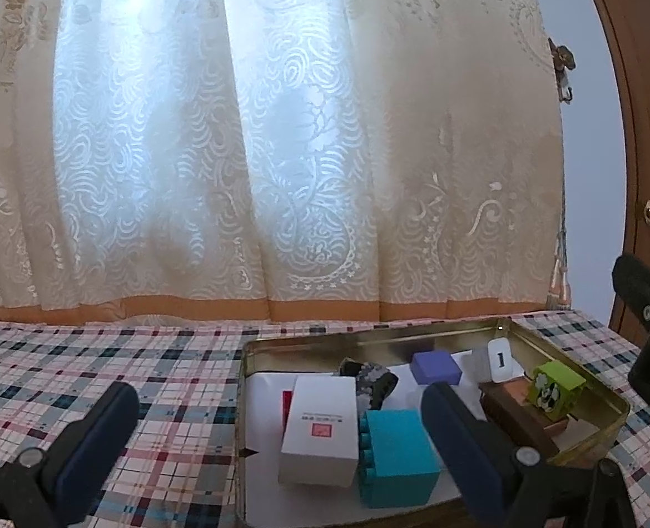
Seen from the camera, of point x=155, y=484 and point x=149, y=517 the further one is point x=155, y=484.
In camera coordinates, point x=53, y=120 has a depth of 31.3 cm.
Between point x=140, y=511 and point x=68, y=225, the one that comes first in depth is point x=140, y=511.
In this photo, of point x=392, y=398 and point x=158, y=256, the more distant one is point x=158, y=256.
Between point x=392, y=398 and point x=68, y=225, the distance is 44.5 cm.
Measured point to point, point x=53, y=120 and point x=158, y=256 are 25.1 cm apart.
